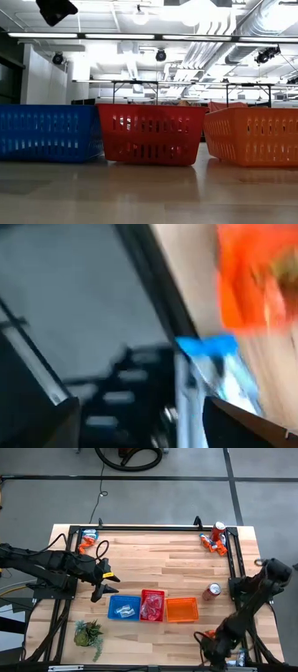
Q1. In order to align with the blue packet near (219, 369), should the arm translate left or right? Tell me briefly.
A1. Right, no doubt.

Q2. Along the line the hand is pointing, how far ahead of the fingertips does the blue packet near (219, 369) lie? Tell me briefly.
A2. Roughly 7.3 cm ahead of the tips.

